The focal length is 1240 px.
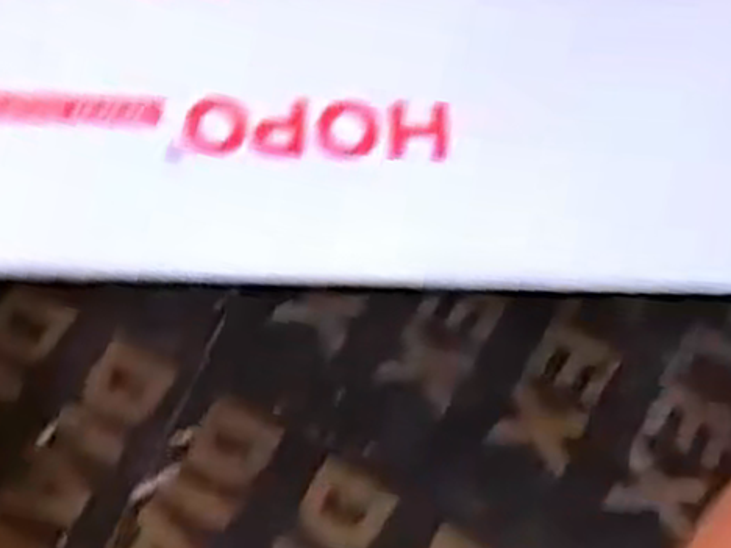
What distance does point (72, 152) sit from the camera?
522 mm

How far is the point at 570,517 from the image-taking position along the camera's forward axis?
51.5 cm

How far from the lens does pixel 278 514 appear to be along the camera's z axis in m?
0.505

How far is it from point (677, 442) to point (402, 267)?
0.439ft

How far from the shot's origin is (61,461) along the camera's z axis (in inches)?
19.96

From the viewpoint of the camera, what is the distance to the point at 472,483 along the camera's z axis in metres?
0.517

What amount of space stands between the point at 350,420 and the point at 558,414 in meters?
0.088

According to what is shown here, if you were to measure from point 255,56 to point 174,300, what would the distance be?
11.7cm

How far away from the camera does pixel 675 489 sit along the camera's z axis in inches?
20.45

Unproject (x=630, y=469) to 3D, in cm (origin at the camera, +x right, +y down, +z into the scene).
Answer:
(10.8, 7.9, 52.4)

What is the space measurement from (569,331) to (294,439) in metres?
0.129

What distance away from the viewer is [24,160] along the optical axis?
519mm

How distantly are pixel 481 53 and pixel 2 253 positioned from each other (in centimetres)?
22.8

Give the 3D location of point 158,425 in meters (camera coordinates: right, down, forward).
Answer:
(-0.087, 0.063, 0.518)

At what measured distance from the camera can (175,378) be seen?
1.731ft

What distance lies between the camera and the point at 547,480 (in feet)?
1.707

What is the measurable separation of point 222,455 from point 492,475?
11.2 centimetres

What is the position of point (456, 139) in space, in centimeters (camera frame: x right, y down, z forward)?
(4.0, -5.9, 54.5)
